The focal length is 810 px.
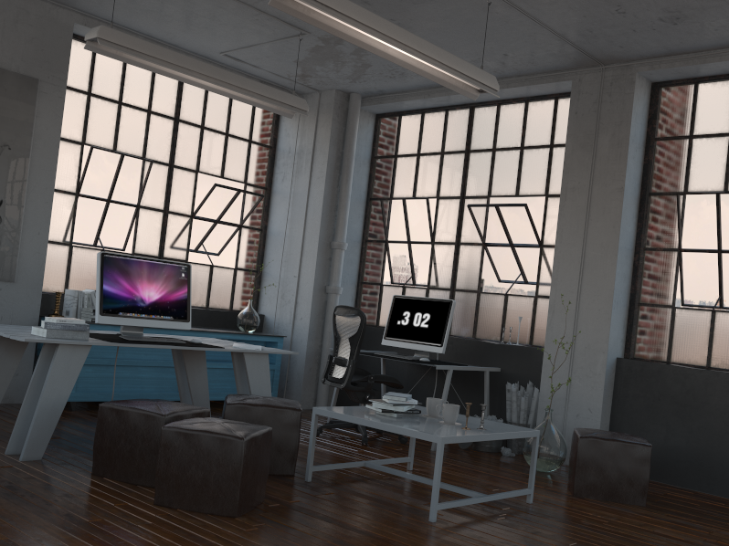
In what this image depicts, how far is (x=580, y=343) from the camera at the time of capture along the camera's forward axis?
651cm

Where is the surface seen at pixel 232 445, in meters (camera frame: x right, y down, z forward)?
(-0.63, 0.82, 3.85)

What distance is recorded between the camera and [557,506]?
4.89 meters

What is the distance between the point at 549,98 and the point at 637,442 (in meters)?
3.40

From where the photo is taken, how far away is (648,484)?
5156 mm

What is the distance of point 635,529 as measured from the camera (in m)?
4.51

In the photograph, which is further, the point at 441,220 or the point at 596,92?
the point at 441,220

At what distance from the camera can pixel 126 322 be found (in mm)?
5387

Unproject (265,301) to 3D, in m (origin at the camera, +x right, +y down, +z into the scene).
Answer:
(-1.06, 0.31, 8.65)

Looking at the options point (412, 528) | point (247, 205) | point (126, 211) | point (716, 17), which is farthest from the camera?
point (247, 205)

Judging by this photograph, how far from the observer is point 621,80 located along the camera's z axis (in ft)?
21.4

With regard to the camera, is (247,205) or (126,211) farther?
(247,205)

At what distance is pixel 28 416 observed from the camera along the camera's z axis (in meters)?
4.75

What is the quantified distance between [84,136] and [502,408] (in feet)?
14.5

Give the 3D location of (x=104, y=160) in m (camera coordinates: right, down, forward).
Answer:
(-2.31, -1.00, 7.23)

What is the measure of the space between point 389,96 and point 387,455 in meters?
3.85

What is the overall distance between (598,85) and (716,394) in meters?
2.63

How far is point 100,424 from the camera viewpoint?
439cm

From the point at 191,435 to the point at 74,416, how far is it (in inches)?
108

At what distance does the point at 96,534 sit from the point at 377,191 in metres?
5.77

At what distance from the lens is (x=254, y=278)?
870 cm

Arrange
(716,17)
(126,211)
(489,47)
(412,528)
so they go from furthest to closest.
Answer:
1. (126,211)
2. (489,47)
3. (716,17)
4. (412,528)

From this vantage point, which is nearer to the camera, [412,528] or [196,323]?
[412,528]
